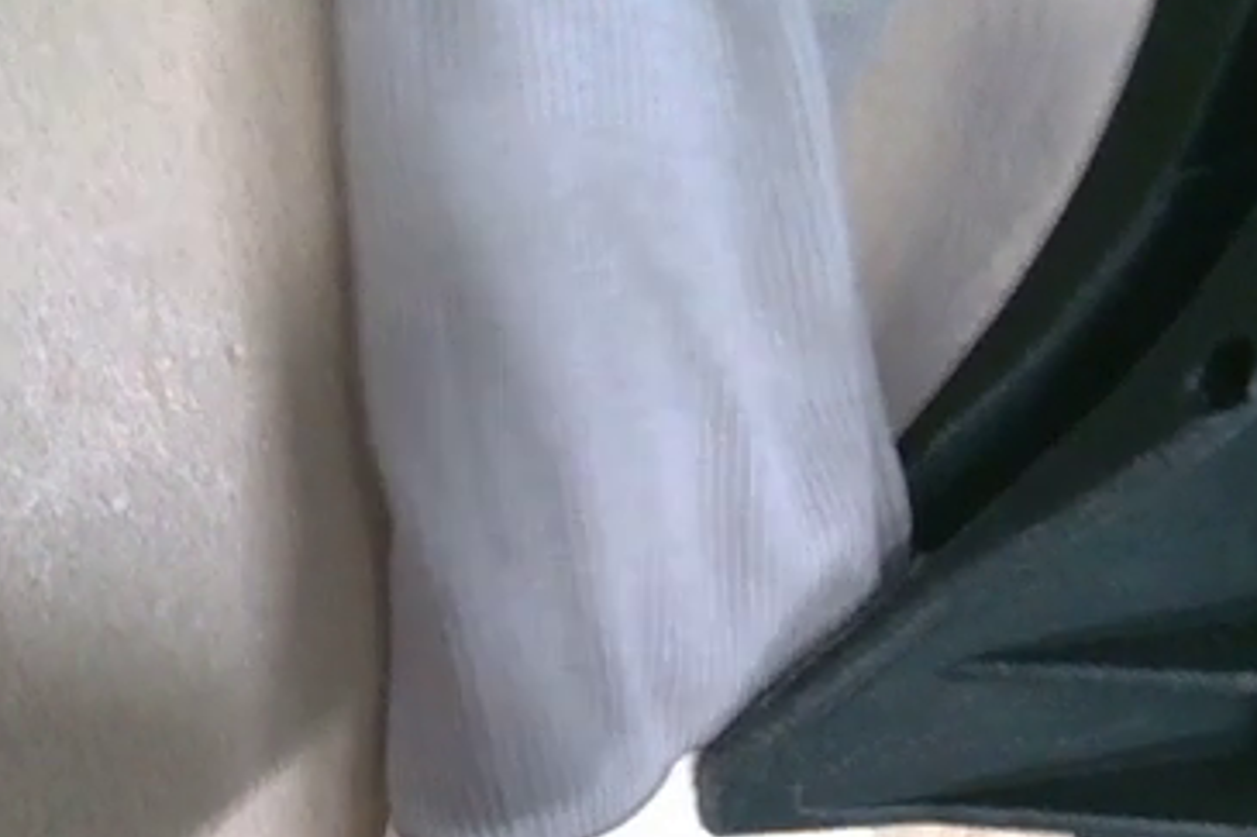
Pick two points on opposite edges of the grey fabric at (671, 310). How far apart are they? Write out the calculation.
True span ≈ 5.7 cm
Edge pixels: (359, 329), (857, 300)
Span in pixels = √((857 − 359)² + (329 − 300)²) = 499 px
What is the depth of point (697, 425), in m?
0.163
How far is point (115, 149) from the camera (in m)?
0.141
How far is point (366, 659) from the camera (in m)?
0.176
